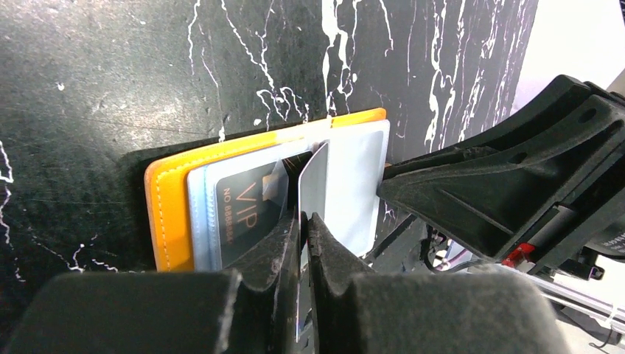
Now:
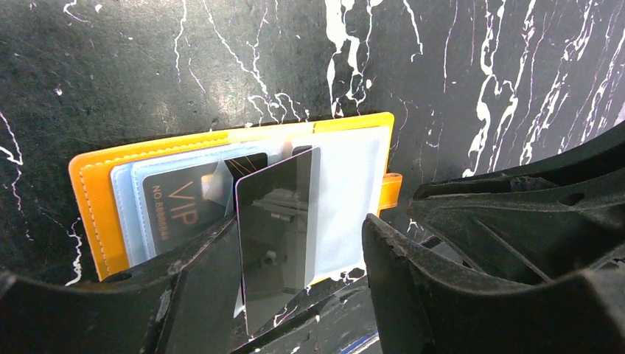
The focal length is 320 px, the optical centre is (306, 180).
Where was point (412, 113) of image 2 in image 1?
[386, 106]
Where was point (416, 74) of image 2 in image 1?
[388, 69]
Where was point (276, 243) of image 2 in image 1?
hidden
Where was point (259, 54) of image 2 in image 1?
[267, 45]
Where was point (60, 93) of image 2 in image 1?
[61, 87]
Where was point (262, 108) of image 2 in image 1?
[269, 103]
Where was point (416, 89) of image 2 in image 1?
[389, 83]
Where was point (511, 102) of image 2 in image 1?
[451, 95]
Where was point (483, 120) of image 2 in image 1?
[434, 111]
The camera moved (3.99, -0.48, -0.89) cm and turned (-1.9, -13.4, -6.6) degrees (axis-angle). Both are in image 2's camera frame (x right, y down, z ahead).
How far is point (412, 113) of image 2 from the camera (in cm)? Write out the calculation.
In image 1: (386, 106)
Lens distortion: small
Without the rotation = (386, 106) rotated by (1.9, 13.4, 6.6) degrees = (483, 102)
Disparity in x = 483 - 412 = 71 px
Pixels from centre = 483 - 306 = 177 px
Depth = (focal length × move right - pixels from centre × move ahead) / disparity = (320 × 3.99 - 177 × (-0.89)) / 71 = (1276.8 - (-157.53)) / 71 = 1434.33 / 71 = 20.2 cm
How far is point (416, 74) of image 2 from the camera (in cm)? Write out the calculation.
In image 1: (388, 69)
Lens distortion: small
Without the rotation = (388, 69) rotated by (1.9, 13.4, 6.6) degrees = (491, 61)
Disparity in x = 491 - 416 = 75 px
Pixels from centre = 491 - 306 = 185 px
Depth = (focal length × move right - pixels from centre × move ahead) / disparity = (320 × 3.99 - 185 × (-0.89)) / 75 = (1276.8 - (-164.65)) / 75 = 1441.45 / 75 = 19.2 cm
